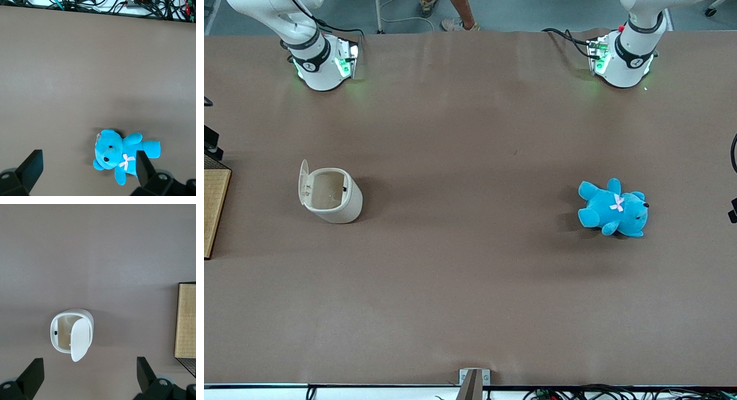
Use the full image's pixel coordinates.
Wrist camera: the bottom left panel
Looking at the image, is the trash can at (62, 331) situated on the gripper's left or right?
Left
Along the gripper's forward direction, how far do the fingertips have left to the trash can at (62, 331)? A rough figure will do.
~0.36m
